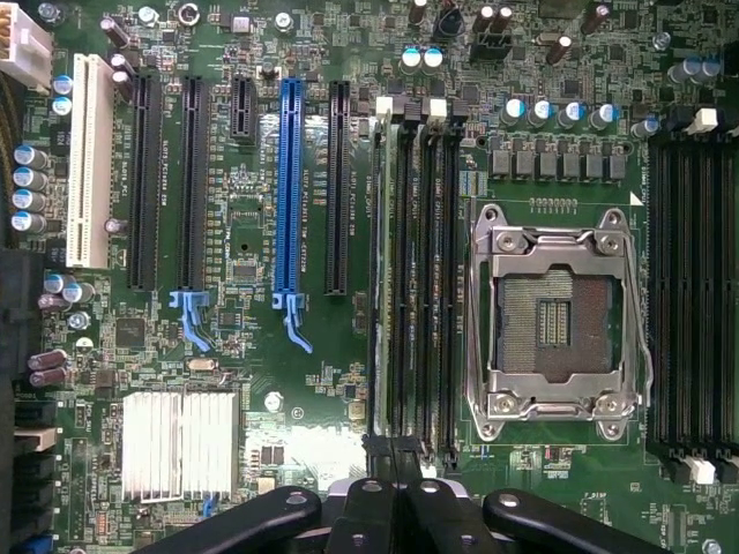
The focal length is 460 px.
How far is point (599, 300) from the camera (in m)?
0.200
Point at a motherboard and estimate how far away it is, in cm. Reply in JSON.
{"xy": [267, 335], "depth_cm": 19.6}
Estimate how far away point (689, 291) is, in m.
0.202
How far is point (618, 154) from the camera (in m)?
0.205
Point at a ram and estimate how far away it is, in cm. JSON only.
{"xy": [386, 267], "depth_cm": 19.5}
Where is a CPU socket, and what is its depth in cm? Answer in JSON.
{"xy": [554, 313], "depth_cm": 19.9}
